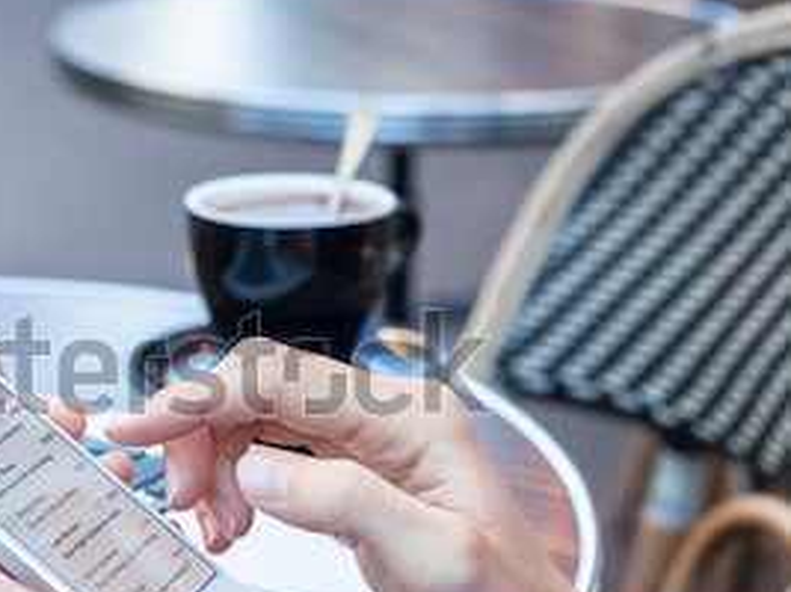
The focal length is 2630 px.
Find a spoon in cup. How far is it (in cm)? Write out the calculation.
Pixel: (354, 149)
Edge pixels: (330, 214), (371, 99)
Size in the image = √((371 - 330)² + (214 - 99)²) = 122 px
True size ≈ 5.2 cm
Distance from the camera = focal length · true size / size in the image = 2630 · 5.2 / 122 = 112.1 cm
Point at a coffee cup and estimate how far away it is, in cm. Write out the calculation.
Pixel: (297, 256)
Edge pixels: (191, 250), (407, 261)
Size in the image = √((407 - 191)² + (261 - 250)²) = 216 px
True size ≈ 8.6 cm
Distance from the camera = focal length · true size / size in the image = 2630 · 8.6 / 216 = 104.7 cm
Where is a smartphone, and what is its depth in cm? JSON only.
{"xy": [54, 510], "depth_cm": 78.7}
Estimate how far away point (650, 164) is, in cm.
149.7
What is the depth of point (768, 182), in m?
1.446
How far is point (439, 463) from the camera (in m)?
0.829
